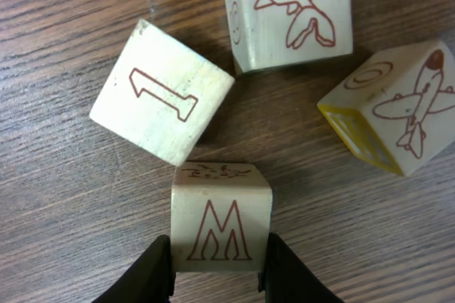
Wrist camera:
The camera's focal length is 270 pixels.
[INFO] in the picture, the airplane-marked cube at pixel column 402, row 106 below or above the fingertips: Above.
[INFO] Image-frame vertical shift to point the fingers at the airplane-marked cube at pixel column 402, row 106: Up.
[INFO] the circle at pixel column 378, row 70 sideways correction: 53 mm to the right.
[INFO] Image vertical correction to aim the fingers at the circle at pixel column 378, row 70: Up.
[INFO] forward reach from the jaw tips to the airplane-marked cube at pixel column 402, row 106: 7 mm.
